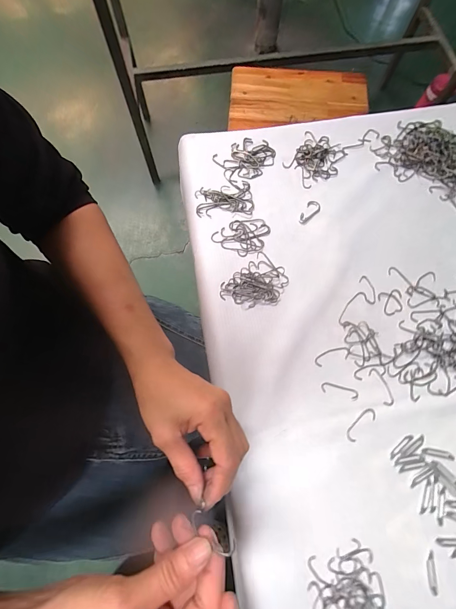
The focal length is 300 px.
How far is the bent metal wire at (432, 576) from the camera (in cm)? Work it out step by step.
Edges: (429, 550), (435, 596)
True span ≈ 4.3 cm
Apparent span = √((435 - 429)² + (596 - 550)²) = 46 px
Distance from the camera = focal length × true span / apparent span = 300 × 4.3 / 46 = 28.0 cm
